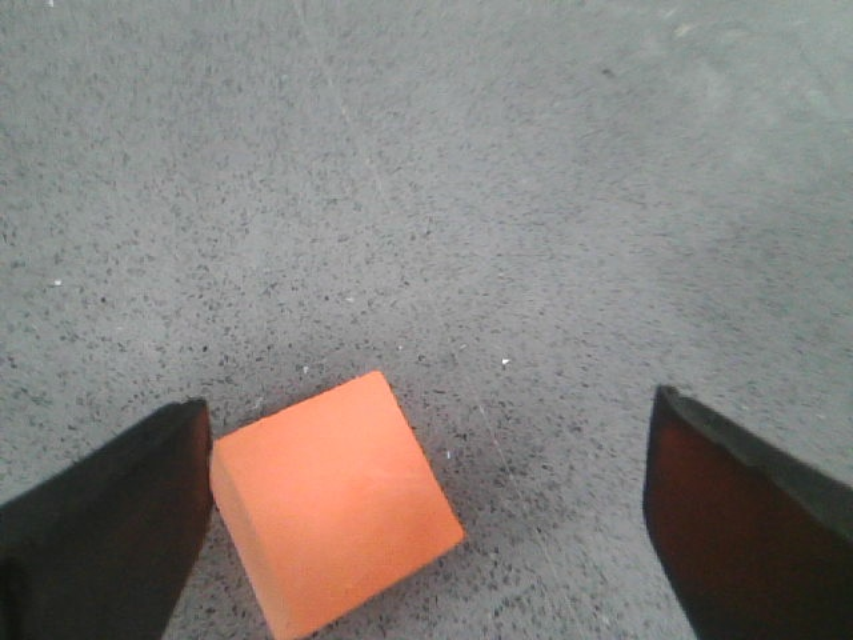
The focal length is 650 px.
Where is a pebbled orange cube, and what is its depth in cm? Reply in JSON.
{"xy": [333, 506], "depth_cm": 20.0}
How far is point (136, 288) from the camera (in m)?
0.279
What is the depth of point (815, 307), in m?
0.404
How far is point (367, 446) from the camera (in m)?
0.213
